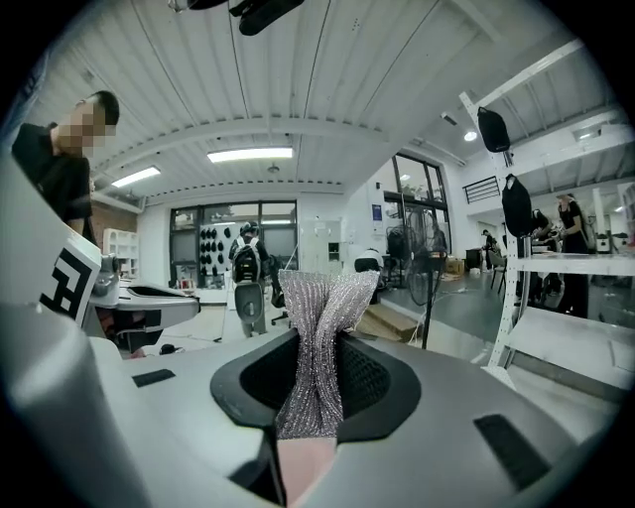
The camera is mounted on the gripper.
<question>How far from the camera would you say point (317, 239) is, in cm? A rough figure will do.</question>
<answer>300 cm</answer>
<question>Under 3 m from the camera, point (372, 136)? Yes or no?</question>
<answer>Yes</answer>
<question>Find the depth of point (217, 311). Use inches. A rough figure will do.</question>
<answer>103 in</answer>
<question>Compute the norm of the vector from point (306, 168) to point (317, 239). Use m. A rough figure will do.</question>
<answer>1.46 m</answer>
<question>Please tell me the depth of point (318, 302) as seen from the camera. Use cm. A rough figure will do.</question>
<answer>10 cm</answer>
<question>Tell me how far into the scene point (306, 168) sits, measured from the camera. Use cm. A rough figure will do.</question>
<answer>270 cm</answer>
